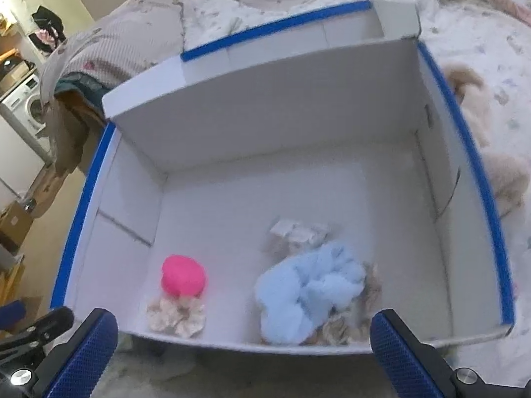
Measured side to side, is the blue cloth larger than 0.03 meters? True or false?
True.

Length of the straight line joining the blue cloth at (296, 294) and the box at (324, 115)? No need to be exact.
0.19 meters.

I want to know how far the blue cloth is from the camera. No need to be exact.
0.22 meters.

